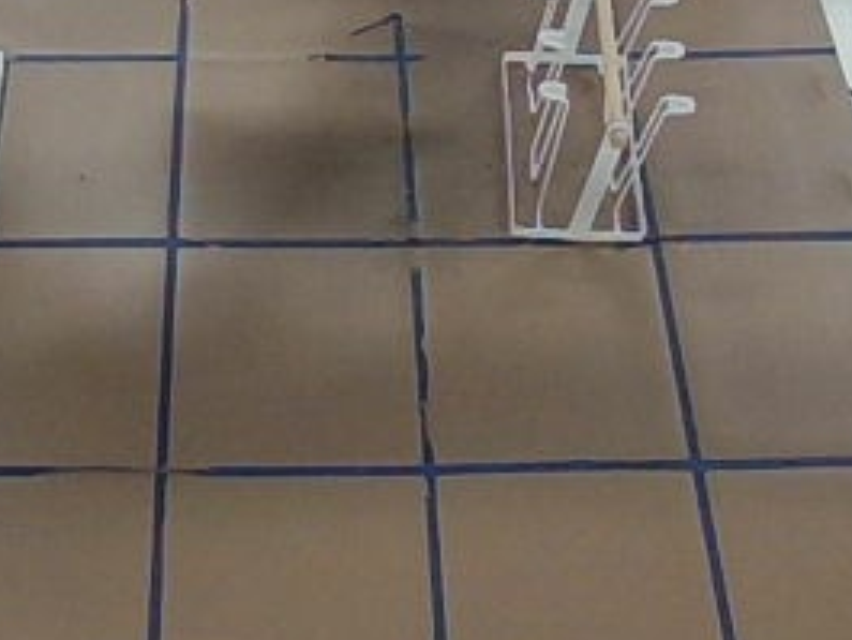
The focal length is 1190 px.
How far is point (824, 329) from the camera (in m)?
1.123
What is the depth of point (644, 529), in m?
1.031
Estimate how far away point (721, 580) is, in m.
1.007
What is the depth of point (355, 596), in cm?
100.5
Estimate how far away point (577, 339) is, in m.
1.124
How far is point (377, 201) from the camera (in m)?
1.201
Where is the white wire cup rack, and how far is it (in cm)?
(577, 136), 122.9 cm
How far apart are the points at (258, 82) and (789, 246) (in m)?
0.567
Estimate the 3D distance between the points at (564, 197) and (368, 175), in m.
0.199
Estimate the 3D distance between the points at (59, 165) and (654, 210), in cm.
60.7
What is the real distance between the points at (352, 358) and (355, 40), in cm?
39.3
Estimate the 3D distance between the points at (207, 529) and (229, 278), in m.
0.253
